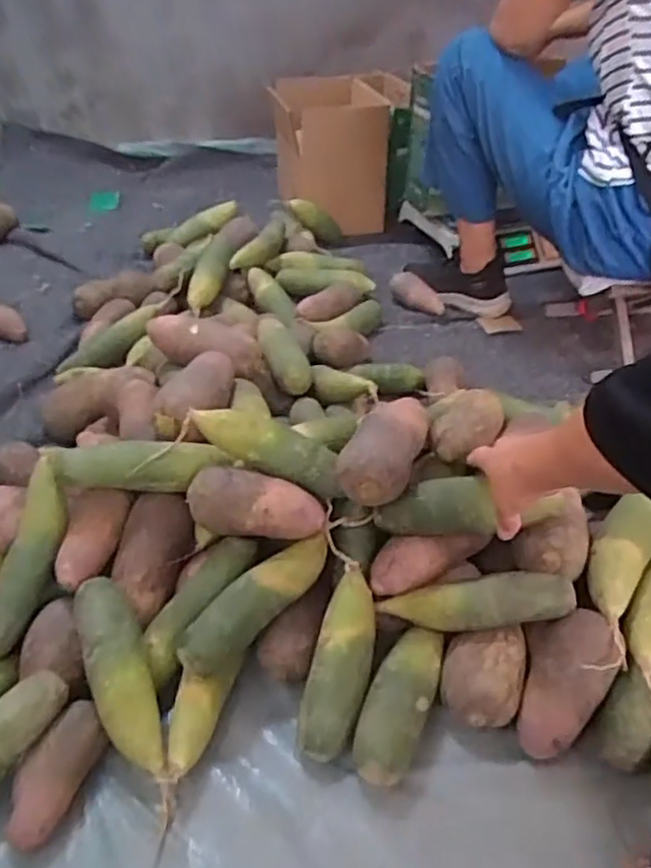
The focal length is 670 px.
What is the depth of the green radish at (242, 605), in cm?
67.8
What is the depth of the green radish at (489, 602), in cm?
69.6
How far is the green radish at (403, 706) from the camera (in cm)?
66.3
